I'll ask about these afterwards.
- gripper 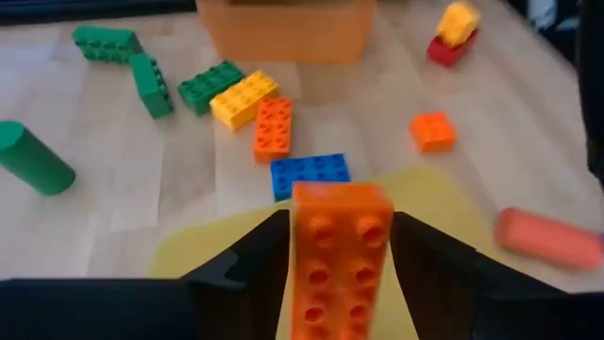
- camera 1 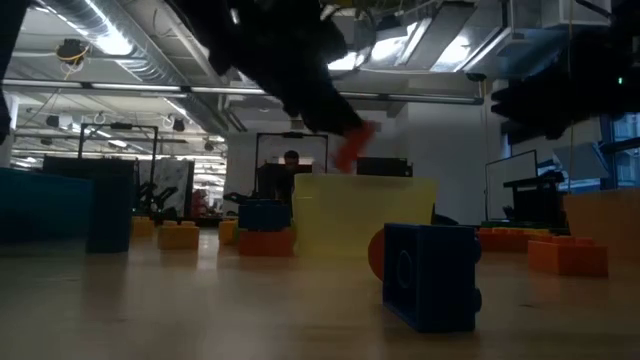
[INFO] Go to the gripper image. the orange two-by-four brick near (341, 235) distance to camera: 3.7 inches.
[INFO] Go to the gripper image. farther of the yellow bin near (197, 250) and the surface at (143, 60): The surface at (143, 60).
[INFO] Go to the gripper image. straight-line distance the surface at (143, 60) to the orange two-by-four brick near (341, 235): 12.0 inches.
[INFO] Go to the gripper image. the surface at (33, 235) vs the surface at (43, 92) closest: The surface at (33, 235).
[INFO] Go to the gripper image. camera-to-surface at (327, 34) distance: 12.7 inches.
